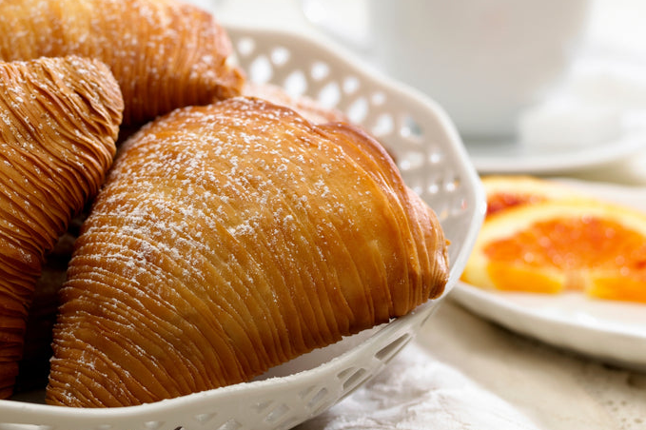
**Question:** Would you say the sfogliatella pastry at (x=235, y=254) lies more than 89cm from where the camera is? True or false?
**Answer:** false

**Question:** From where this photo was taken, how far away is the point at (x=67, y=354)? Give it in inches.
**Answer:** 16.9in

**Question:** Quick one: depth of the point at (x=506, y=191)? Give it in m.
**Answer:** 0.573m

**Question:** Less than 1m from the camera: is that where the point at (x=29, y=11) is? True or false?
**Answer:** true

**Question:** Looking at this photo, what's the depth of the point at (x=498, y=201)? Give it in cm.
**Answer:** 56.6cm

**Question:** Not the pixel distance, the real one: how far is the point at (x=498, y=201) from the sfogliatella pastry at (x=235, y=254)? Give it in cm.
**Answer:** 16.5cm

